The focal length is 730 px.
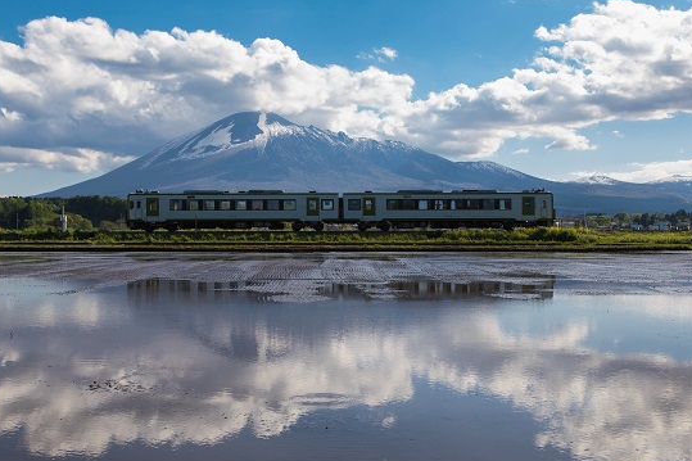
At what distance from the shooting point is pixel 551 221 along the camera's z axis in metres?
58.7

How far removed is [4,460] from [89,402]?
5.29 ft

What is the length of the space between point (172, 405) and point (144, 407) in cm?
27

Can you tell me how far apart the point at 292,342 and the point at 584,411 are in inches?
185

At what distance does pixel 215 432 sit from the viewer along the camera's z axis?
629 cm

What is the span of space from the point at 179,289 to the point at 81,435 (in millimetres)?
12536

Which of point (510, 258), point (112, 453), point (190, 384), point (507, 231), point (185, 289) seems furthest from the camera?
point (507, 231)

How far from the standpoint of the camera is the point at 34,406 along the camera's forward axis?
23.2 feet

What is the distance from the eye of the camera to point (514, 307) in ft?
49.3

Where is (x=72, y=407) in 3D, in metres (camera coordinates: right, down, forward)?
(-2.65, 1.72, 7.02)

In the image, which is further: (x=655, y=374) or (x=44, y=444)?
(x=655, y=374)

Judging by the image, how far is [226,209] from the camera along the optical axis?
56.2m

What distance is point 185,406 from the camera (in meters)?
7.07

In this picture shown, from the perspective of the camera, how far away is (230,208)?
56228 millimetres

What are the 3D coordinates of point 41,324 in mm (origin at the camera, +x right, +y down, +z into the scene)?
(-5210, 1605, 12407)

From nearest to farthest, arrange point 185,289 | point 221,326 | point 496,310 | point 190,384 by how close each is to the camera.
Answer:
point 190,384 < point 221,326 < point 496,310 < point 185,289

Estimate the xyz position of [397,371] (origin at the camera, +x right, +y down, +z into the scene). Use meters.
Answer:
(0.61, 1.68, 8.69)

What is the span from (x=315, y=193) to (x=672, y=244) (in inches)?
1004

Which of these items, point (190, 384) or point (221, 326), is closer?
point (190, 384)

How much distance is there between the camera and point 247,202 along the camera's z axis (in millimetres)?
56222

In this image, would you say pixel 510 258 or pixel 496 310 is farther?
pixel 510 258

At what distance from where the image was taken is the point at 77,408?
6.97m

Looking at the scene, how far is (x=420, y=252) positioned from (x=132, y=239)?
21200 millimetres
